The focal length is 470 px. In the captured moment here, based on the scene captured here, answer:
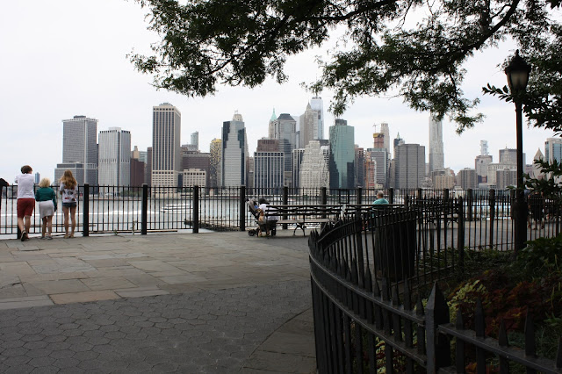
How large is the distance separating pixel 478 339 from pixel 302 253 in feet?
29.9

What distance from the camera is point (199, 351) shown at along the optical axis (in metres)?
3.96

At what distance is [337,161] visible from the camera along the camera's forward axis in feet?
180

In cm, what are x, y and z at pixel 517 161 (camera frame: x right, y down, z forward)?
(421, -45, 830)

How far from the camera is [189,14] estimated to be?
27.0 ft

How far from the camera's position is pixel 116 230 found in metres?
14.2

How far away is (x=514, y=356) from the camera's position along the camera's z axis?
1143 millimetres

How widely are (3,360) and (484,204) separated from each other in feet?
26.3

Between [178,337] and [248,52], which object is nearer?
[178,337]

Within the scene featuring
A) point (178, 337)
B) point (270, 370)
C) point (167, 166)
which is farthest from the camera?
point (167, 166)

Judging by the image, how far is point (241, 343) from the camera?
165 inches

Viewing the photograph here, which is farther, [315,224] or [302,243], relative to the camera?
[315,224]

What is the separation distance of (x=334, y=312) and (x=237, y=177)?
64353 millimetres

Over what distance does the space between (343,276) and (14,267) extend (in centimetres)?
741

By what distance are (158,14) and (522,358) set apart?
8.73m

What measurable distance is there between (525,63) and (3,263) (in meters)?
9.78

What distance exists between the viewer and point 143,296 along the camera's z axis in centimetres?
583

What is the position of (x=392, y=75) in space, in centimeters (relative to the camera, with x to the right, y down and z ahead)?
(281, -281, 1170)

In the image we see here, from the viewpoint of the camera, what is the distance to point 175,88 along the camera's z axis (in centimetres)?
916

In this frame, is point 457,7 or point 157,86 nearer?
point 157,86

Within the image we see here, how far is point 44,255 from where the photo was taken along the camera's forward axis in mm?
9367

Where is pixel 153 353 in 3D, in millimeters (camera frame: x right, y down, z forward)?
(-1066, 1388, 3891)

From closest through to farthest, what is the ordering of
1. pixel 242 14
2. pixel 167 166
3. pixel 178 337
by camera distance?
1. pixel 178 337
2. pixel 242 14
3. pixel 167 166
